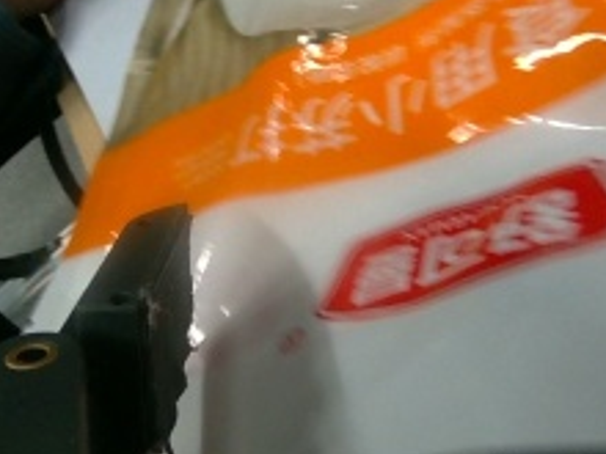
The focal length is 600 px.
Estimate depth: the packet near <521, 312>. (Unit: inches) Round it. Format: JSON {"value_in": 4}
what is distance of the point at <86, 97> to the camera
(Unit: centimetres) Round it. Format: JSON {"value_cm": 24}
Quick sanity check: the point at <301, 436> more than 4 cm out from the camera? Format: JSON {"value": true}
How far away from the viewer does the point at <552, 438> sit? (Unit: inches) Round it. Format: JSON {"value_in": 3}
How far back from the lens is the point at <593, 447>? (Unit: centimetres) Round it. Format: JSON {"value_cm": 7}
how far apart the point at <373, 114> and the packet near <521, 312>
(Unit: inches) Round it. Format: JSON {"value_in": 2}
